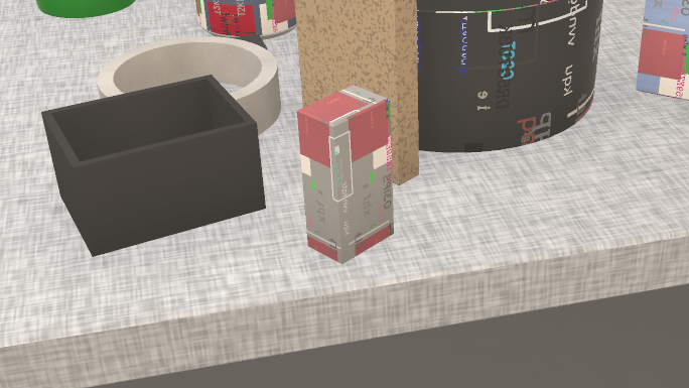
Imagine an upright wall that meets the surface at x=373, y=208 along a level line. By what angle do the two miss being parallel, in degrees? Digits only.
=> 0
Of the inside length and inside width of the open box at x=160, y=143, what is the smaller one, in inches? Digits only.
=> 2
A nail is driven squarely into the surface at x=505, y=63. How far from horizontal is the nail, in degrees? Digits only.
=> 0
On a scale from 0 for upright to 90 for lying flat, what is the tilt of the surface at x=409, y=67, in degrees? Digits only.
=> 0
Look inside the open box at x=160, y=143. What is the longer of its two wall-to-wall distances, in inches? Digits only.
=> 3
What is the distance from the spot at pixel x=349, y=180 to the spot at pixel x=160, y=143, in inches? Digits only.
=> 3
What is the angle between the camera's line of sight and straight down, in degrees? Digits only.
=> 59
